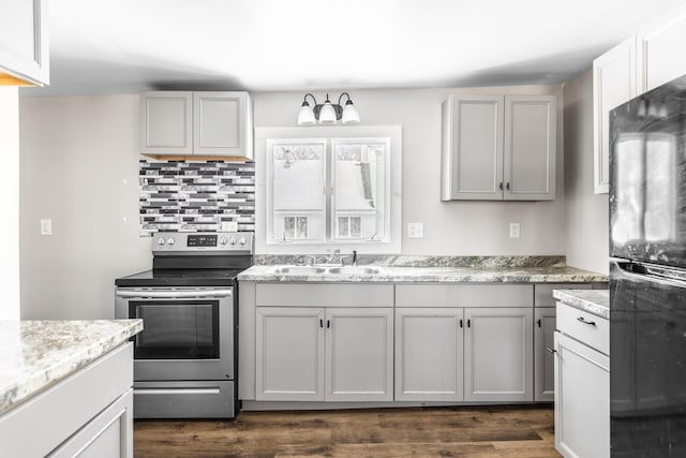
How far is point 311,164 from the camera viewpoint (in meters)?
3.29

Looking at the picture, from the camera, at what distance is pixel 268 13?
6.90 ft

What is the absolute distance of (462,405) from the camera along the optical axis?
9.32 ft

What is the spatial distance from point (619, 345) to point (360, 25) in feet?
6.03

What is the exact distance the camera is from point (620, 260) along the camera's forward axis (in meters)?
1.51

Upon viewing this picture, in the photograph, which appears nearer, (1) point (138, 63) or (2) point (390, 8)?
(2) point (390, 8)

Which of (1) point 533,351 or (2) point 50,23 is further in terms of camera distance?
(1) point 533,351

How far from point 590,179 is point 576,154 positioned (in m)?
0.26

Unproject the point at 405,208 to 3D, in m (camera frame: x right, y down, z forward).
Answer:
(0.47, -0.15, 3.28)

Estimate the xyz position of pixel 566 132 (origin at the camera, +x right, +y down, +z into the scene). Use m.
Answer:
(1.64, -0.71, 3.18)

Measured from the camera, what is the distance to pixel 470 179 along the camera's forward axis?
2.97 metres

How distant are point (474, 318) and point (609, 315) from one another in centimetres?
111

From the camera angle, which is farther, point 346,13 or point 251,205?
point 251,205

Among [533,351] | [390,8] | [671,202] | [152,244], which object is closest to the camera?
[671,202]

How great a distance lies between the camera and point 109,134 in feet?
10.9

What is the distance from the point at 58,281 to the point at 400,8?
3.14 meters

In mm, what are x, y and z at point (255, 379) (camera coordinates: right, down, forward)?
(-549, 943, 2730)

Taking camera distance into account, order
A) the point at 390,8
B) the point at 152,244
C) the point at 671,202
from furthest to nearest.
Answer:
the point at 152,244 > the point at 390,8 > the point at 671,202

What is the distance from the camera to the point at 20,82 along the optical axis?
1291 mm

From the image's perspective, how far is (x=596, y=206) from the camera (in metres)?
2.84

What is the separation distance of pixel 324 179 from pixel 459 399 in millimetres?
1773

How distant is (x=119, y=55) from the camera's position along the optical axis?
2.61 meters

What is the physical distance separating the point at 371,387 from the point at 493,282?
1006mm
